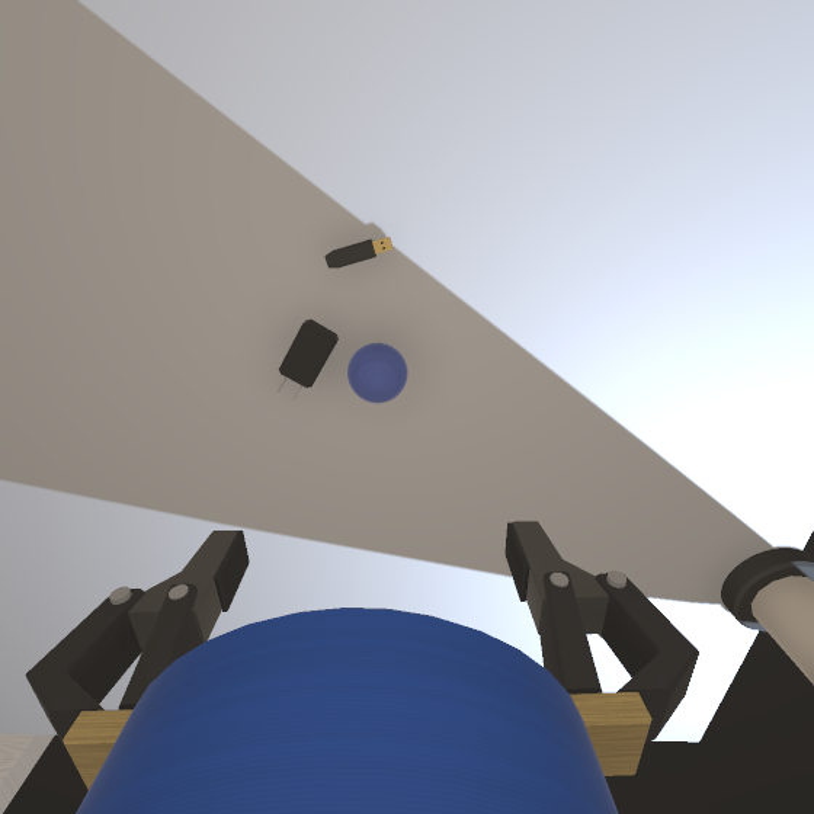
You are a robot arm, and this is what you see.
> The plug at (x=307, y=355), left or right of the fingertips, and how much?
Left 0.056 m
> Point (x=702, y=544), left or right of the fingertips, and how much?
Right 0.289 m
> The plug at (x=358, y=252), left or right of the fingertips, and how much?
Left 0.018 m
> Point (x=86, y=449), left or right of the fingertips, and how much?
Left 0.247 m
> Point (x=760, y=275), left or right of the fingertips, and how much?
Right 0.262 m
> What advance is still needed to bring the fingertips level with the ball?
Roughly 0.157 m
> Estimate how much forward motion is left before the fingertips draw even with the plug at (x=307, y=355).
Roughly 0.180 m
